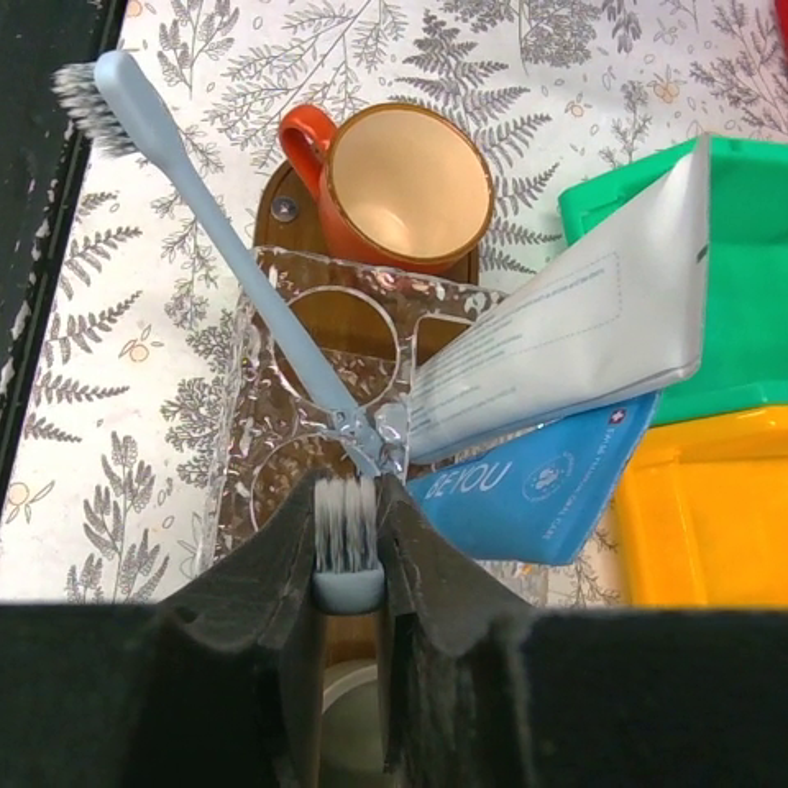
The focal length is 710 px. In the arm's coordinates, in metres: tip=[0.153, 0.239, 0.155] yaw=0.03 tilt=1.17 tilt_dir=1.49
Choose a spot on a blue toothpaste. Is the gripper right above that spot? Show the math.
Blue toothpaste: pixel (514, 504)
Where the gripper would land: (261, 546)
Error right in the image ≈ 0.038 m
Error up in the image ≈ -0.001 m
Image right, in the arm's axes = (cos(yaw), sin(yaw)) = (cos(0.03), sin(0.03)) = (1.000, 0.030)
Image up, in the arm's axes = (-sin(yaw), cos(yaw)) = (-0.030, 1.000)
Move = error right * image right + error up * image up = 0.038 * (1.000, 0.030) + (-0.001) * (-0.030, 1.000) = (0.038, 0.000) m
Target = tip + move = (0.153, 0.239) + (0.038, 0.000) = (0.191, 0.239) m
Length of the move = sqrt(0.038^2 + 0.000^2) = 0.038 m
Lined up (within 0.02 m)? 0.038 >= 0.02, so no
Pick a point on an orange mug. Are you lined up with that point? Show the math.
Orange mug: pixel (389, 168)
Where the gripper would land: (261, 546)
Error right in the image ≈ 0.033 m
Error up in the image ≈ 0.133 m
Image right, in the arm's axes = (cos(yaw), sin(yaw)) = (cos(0.03), sin(0.03)) = (1.000, 0.030)
Image up, in the arm's axes = (-sin(yaw), cos(yaw)) = (-0.030, 1.000)
Move = error right * image right + error up * image up = 0.033 * (1.000, 0.030) + 0.133 * (-0.030, 1.000) = (0.029, 0.134) m
Target = tip + move = (0.153, 0.239) + (0.029, 0.134) = (0.182, 0.373) m
Length of the move = sqrt(0.029^2 + 0.134^2) = 0.137 m
Lined up (within 0.02 m)? 0.137 >= 0.02, so no
